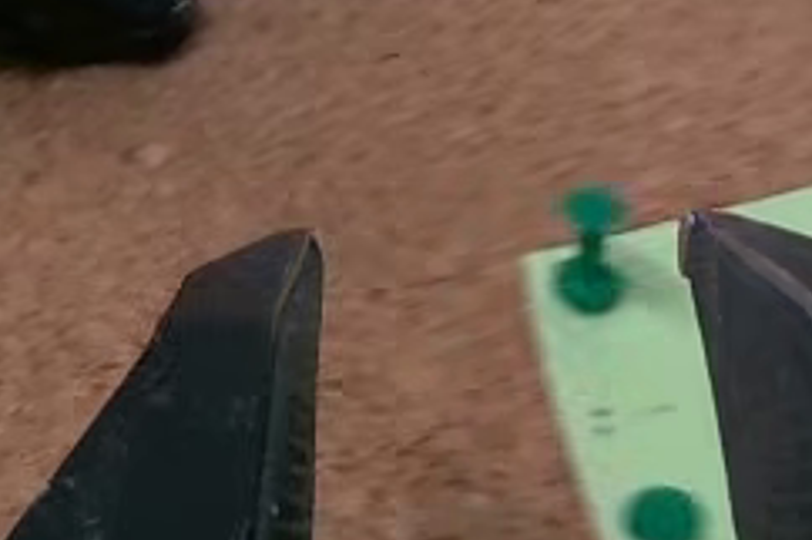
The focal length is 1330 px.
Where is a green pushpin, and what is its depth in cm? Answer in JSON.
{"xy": [585, 280], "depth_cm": 14.6}
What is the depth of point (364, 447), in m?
0.136
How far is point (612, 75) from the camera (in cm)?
17.0
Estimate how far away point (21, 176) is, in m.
0.178
